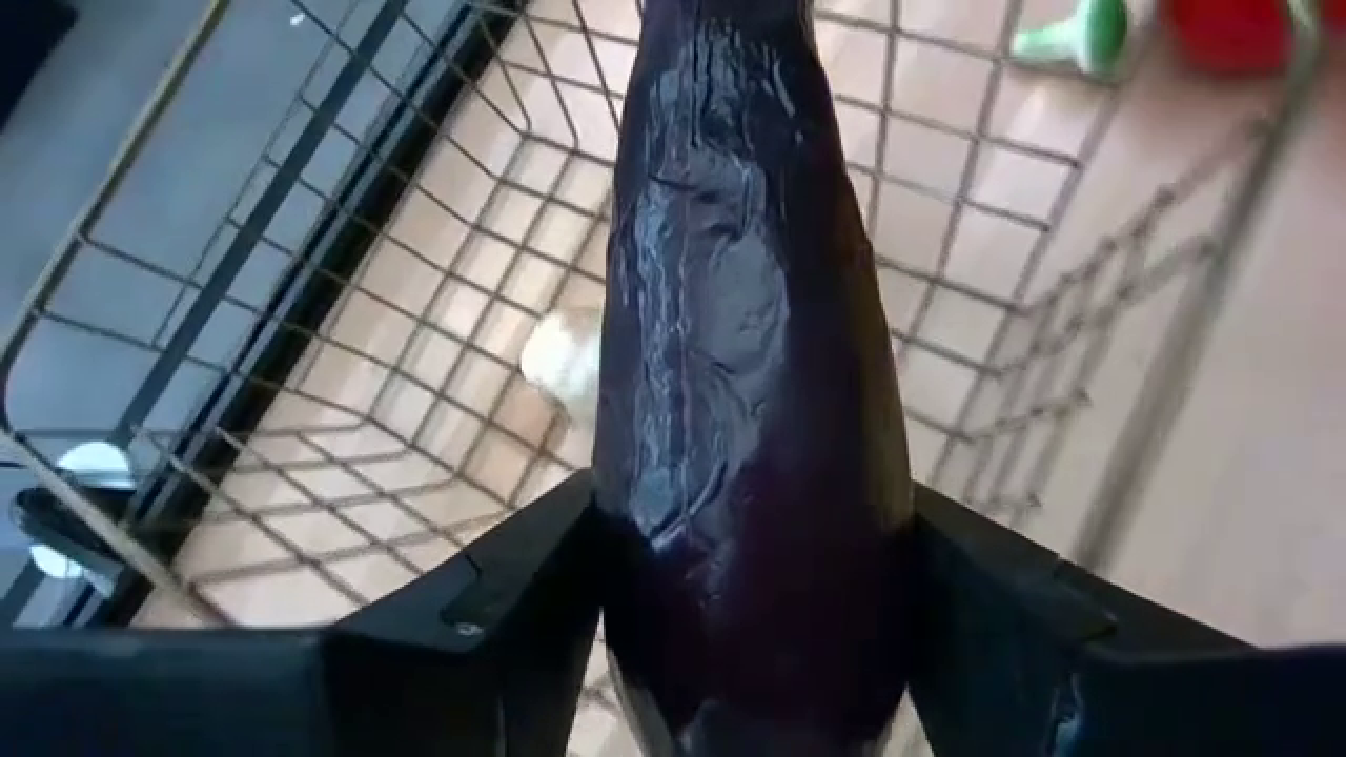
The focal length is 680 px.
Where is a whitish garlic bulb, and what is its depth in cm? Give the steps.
Pixel: (558, 360)
Opposite edges: (558, 403), (562, 310)
Span in pixels = √((562 − 558)² + (403 − 310)²) = 93 px
Physical span ≈ 3.4 cm
Depth = focal length × physical span ÷ span in pixels = 680 × 3.4 ÷ 93 = 24.9 cm
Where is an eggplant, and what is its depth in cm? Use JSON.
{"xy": [749, 438], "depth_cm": 7.8}
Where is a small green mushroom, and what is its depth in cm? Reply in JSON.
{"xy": [1082, 41], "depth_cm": 24.0}
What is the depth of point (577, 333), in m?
0.243
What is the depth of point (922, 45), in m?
0.280
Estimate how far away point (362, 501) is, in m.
0.303
